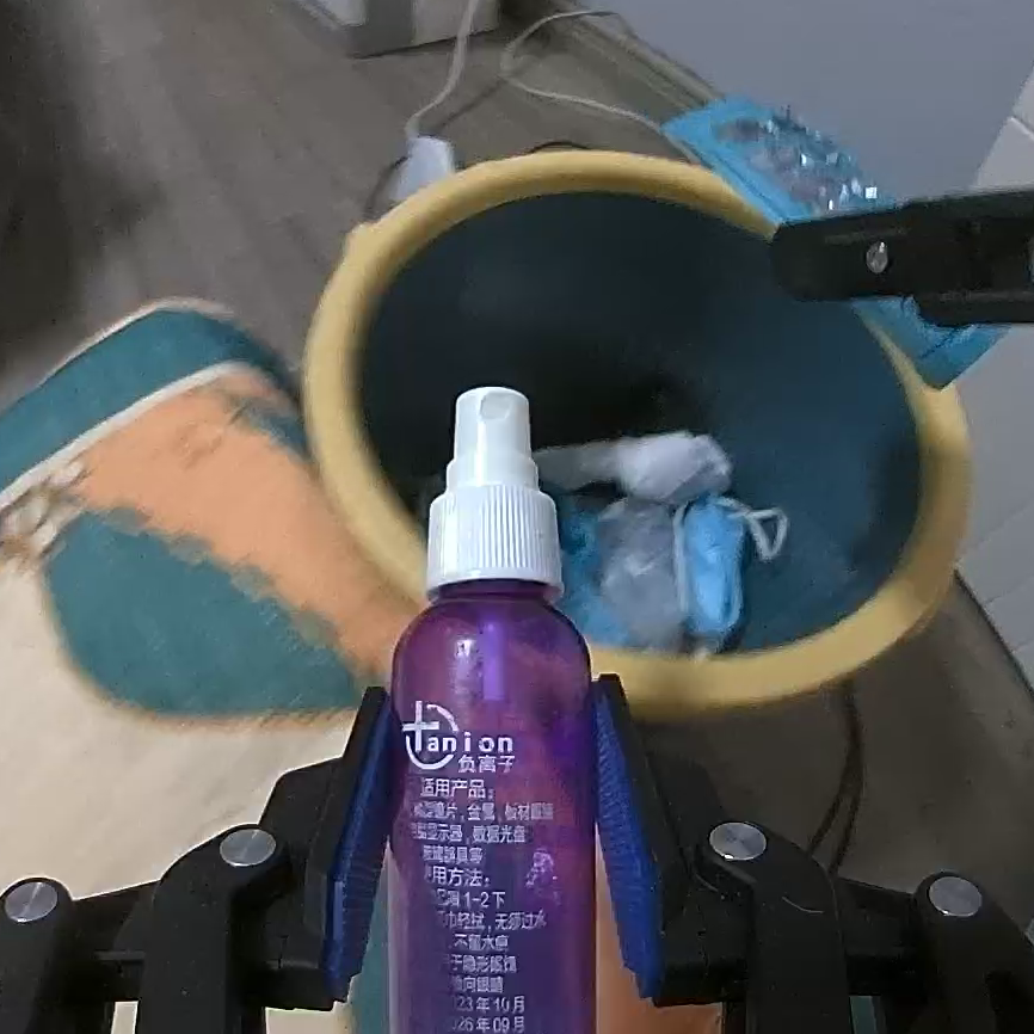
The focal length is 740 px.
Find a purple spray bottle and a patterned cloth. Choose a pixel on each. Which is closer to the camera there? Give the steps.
Purple spray bottle: at (492, 843), depth ~ 9.4 cm
Patterned cloth: at (67, 660), depth ~ 22.0 cm
Compare the depths: 9.4 < 22.0
Closer: purple spray bottle
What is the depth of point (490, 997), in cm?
8.6
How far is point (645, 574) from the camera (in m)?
0.390
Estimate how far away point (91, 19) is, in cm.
96.9
